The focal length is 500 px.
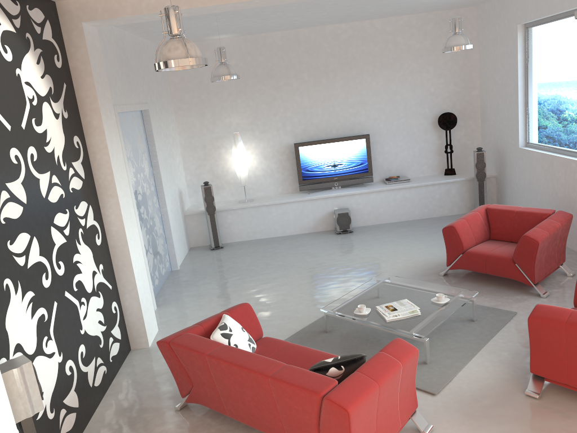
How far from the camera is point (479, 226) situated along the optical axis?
6196 millimetres

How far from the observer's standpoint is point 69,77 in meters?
4.64

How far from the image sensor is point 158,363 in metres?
5.00

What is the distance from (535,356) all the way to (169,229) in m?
5.42

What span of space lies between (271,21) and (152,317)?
4.58 meters

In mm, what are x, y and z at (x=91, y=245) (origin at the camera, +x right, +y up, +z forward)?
(-1839, -271, 4666)

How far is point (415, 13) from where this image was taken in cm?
863

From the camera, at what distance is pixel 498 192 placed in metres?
8.70

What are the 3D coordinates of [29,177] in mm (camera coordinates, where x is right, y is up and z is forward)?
(-1918, 290, 3702)

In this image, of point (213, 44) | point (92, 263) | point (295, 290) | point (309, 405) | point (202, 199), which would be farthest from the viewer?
point (202, 199)

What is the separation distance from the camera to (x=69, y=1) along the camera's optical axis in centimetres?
453

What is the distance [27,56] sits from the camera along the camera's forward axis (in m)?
3.89

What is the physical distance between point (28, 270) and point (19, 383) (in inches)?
36.0

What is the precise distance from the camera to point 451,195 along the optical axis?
882 centimetres

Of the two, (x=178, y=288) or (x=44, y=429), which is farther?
(x=178, y=288)

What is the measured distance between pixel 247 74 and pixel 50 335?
6.24m

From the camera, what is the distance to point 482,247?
5.93 meters

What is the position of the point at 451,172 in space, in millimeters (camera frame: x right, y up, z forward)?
(2950, 803, 9068)

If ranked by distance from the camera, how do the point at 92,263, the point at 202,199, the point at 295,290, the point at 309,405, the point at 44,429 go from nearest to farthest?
the point at 309,405
the point at 44,429
the point at 92,263
the point at 295,290
the point at 202,199

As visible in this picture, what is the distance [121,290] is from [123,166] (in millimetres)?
1295

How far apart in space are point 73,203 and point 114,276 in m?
1.04

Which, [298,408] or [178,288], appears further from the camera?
[178,288]

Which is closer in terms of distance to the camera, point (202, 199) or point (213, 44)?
point (213, 44)
